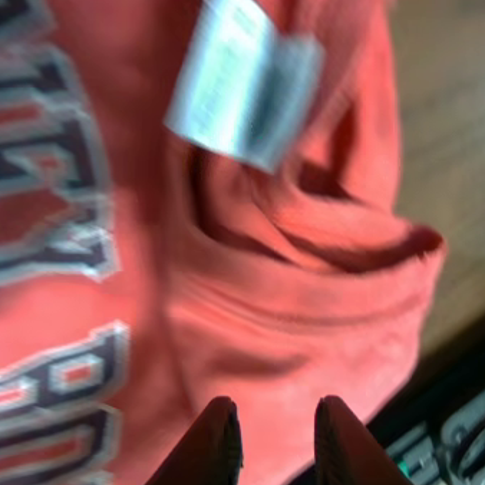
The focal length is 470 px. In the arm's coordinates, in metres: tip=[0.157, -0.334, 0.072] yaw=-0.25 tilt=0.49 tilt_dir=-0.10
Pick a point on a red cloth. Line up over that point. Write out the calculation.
Red cloth: pixel (240, 290)
Where the gripper would land: (182, 296)
Gap right in the image: about 0.017 m
Gap up in the image: about 0.001 m
Image right, in the arm's axes = (cos(yaw), sin(yaw)) = (cos(-0.25), sin(-0.25)) = (0.969, -0.247)
Image up, in the arm's axes = (-sin(yaw), cos(yaw)) = (0.247, 0.969)
Move = gap right * image right + gap up * image up = 0.017 * (0.969, -0.247) + 0.001 * (0.247, 0.969) = (0.017, -0.003) m
Target = tip + move = (0.157, -0.334) + (0.017, -0.003) = (0.174, -0.337) m
Length of the move = sqrt(0.017^2 + (-0.003)^2) = 0.017 m
Lined up to begin with (within 0.02 m)? 0.017 < 0.02, so yes
